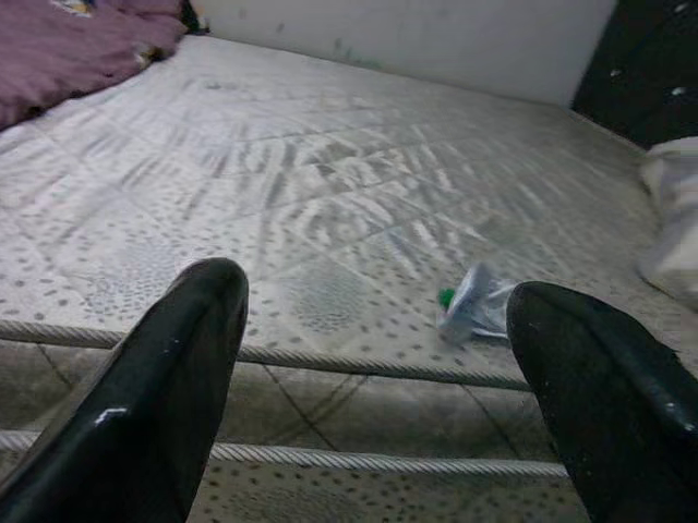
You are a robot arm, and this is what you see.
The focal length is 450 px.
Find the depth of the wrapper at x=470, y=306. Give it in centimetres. 34.6 centimetres.
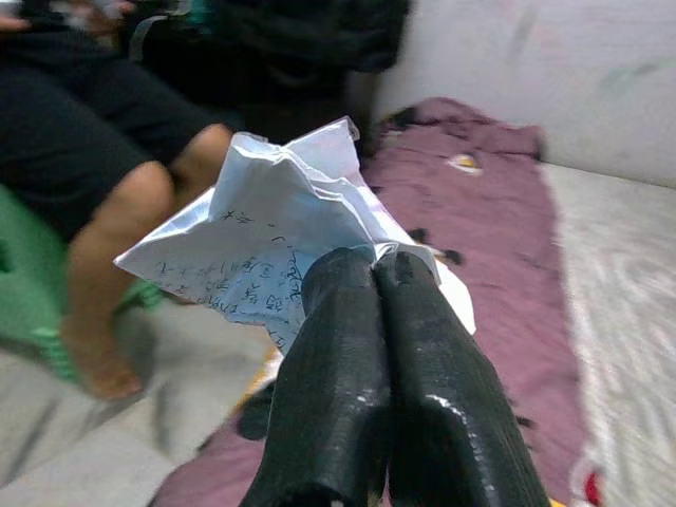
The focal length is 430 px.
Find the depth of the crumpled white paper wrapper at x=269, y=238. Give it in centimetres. 10.7 centimetres.
